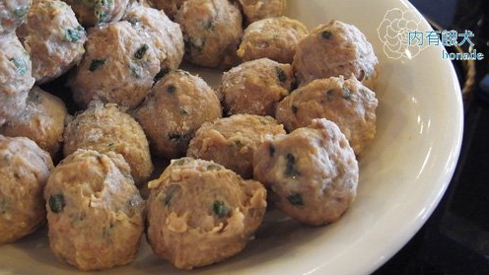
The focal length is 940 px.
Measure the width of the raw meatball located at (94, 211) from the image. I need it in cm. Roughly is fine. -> 3 cm
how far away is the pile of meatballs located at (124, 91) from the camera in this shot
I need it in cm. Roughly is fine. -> 36 cm
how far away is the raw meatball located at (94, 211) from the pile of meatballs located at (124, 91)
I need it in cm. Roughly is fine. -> 6 cm
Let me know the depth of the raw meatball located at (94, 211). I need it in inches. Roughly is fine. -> 12 in
